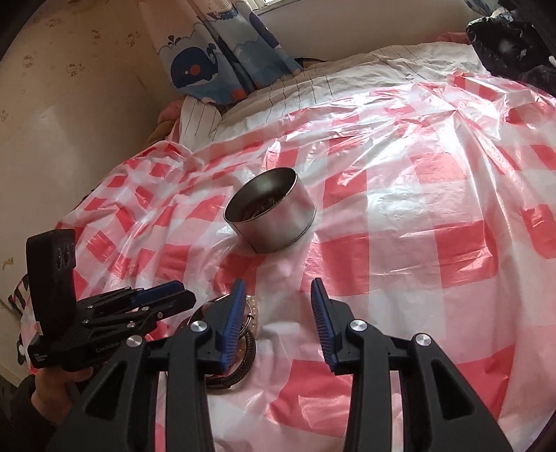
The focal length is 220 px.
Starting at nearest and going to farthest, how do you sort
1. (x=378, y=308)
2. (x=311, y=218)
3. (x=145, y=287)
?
(x=378, y=308), (x=311, y=218), (x=145, y=287)

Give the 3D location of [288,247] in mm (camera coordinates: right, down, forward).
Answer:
(11, 22, 229)

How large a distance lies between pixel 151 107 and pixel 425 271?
4.703 feet

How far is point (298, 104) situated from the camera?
0.61m

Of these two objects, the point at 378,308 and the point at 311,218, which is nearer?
the point at 378,308

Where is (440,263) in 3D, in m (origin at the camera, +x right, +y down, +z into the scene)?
(0.120, 0.027, 0.128)

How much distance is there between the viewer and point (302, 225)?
23.3 centimetres

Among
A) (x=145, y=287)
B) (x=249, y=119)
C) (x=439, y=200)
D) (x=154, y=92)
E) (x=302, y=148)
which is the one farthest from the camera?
(x=154, y=92)

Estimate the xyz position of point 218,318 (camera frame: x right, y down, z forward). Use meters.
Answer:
(-0.025, 0.039, 0.084)

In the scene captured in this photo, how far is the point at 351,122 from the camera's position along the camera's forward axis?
0.36 meters

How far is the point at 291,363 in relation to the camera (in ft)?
0.46

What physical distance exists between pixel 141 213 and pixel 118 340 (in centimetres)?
48.1

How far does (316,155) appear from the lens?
1.068 ft

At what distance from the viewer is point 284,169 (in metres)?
0.26

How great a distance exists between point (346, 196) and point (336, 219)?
35 millimetres

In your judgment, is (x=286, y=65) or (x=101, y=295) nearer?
(x=101, y=295)

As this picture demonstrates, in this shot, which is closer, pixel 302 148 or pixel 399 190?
pixel 399 190

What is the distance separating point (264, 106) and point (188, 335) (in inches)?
30.87

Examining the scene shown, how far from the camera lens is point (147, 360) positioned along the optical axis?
5.9 cm

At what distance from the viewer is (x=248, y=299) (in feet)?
0.66

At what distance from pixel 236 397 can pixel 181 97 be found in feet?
3.41

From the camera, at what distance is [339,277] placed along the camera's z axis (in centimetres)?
16.7

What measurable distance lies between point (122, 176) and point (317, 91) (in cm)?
63.2
